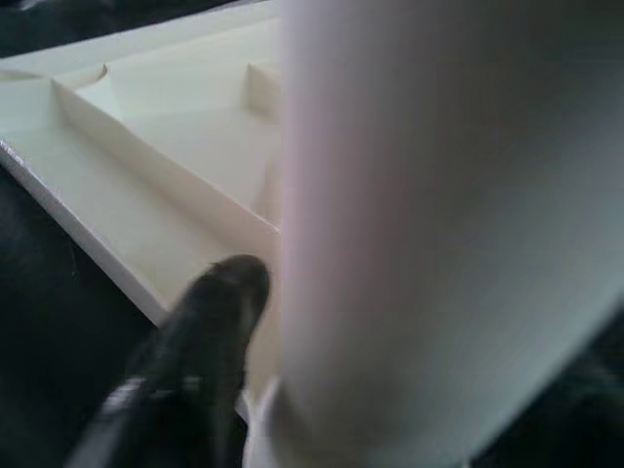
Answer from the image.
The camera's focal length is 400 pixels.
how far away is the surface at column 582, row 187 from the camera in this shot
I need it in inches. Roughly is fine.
3 in

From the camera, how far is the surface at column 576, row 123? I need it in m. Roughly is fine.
0.06 m

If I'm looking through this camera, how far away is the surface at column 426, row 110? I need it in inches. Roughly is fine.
3 in

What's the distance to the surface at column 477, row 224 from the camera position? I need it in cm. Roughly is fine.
8 cm

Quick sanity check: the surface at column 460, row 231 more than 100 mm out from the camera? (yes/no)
No

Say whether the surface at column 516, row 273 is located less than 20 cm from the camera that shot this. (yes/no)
Yes

